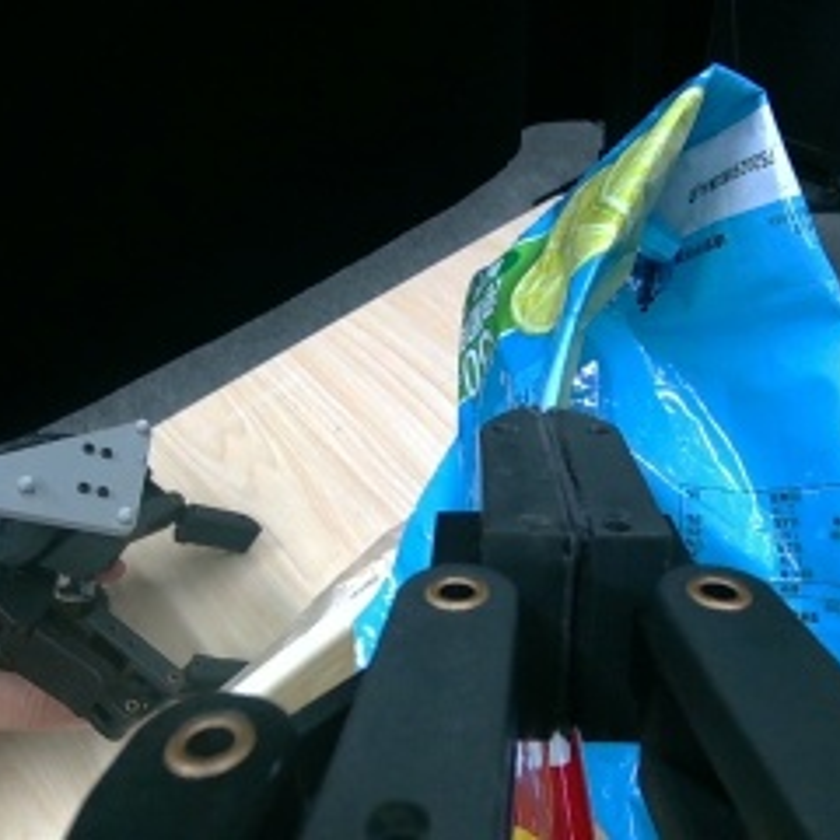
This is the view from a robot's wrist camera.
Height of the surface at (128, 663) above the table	0.061 m
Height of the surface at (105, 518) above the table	0.122 m
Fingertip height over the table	0.254 m
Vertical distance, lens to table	0.340 m
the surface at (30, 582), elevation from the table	0.093 m
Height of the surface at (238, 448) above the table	0.000 m
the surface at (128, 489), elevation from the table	0.117 m
